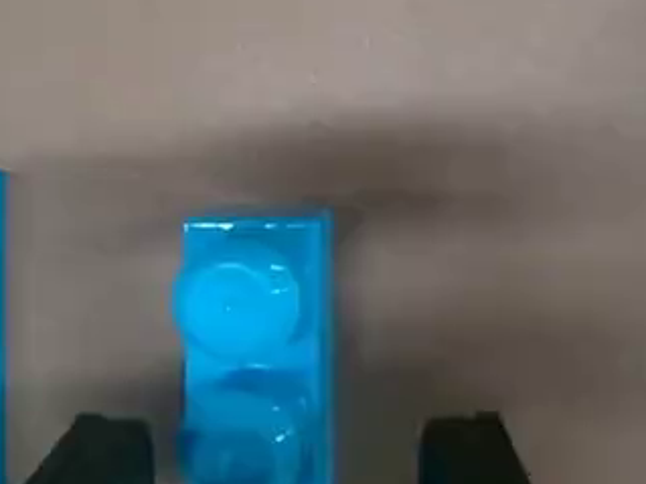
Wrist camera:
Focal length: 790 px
- Please determine whether the loose three-stud blue brick located at (246, 428) is closer to the camera than the spot at (568, 304). (Y/N)
- Y.
- Is the spot at (349, 296) out past 470 millimetres from the camera? (Y/N)
- N.
- Out of the spot at (347, 33) and the spot at (276, 233), which one is the farther away?
- The spot at (347, 33) lies farther out.
- Depth estimate for the spot at (21, 450), please. Report lengths in millimeters.
- The camera is 227 millimetres from the spot at (21, 450).
- 550 millimetres — is the spot at (7, 290) closer than that to the camera? (Y/N)
- Y.
- What's the camera depth reading for the spot at (13, 385) in millimeters?
- I'd estimate 225 millimetres.
